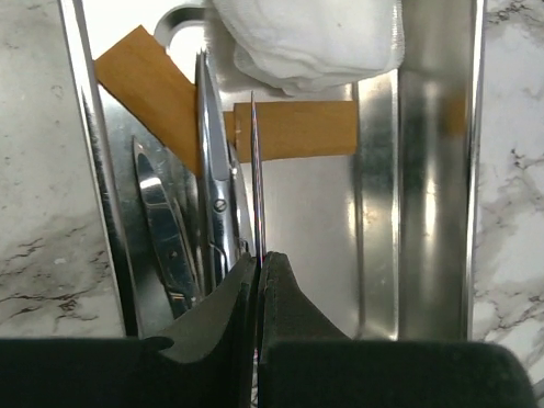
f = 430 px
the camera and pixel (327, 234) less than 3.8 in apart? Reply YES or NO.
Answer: NO
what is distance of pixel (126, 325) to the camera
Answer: That's 6.5 in.
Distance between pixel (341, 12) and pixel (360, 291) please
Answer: About 5.5 in.
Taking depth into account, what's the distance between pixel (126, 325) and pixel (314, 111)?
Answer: About 4.6 in.
